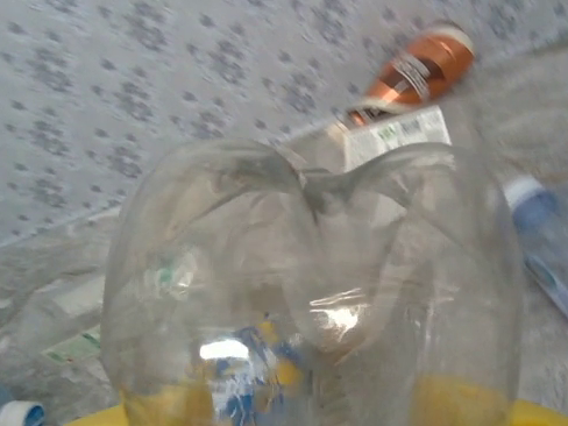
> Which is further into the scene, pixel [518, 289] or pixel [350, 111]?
pixel [350, 111]
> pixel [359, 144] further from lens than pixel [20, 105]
No
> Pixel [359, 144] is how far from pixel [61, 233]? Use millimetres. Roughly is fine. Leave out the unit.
407
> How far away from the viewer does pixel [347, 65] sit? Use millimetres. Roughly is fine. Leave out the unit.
504
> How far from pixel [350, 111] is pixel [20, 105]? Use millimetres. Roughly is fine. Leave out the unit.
361
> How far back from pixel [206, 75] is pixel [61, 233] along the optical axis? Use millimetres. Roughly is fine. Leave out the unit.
83
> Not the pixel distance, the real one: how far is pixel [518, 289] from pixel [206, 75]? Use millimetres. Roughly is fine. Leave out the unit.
376
